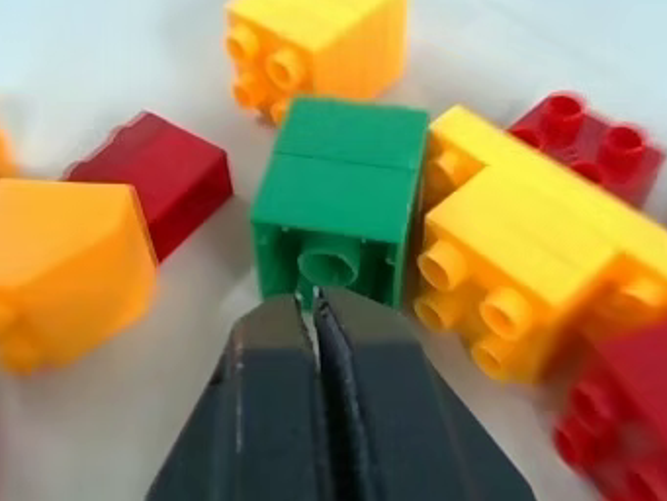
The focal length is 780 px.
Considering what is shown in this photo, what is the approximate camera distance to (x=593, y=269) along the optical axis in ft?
0.460

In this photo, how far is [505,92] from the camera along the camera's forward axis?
0.706ft

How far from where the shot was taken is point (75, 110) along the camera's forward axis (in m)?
0.206

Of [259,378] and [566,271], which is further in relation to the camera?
[566,271]

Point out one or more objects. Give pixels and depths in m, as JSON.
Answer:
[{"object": "green block", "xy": [339, 198], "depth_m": 0.148}]

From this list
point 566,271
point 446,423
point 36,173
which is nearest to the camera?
point 446,423

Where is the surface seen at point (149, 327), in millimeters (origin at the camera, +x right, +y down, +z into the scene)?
(-39, 17, 163)

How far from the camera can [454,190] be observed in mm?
160

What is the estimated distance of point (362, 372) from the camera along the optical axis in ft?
0.235

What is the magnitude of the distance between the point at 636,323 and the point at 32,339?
0.114 m

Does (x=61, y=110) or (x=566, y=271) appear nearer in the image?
(x=566, y=271)

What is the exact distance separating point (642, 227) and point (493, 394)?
0.042 metres

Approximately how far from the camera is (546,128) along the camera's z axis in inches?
6.98

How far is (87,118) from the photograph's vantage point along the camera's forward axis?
8.06 inches

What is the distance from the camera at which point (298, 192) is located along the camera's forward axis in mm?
149

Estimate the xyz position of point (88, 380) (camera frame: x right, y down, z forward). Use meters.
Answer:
(-0.051, 0.027, 0.157)

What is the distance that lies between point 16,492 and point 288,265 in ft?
0.226

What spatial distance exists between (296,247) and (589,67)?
11.3cm
